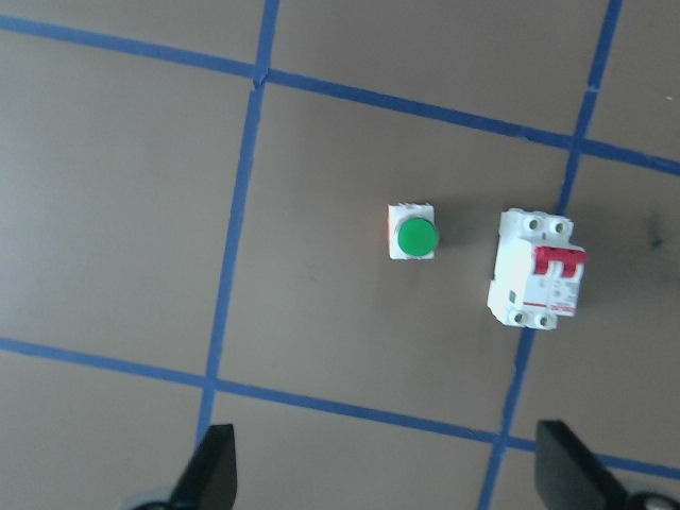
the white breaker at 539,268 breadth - 2.4 in
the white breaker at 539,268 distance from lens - 13.7 in
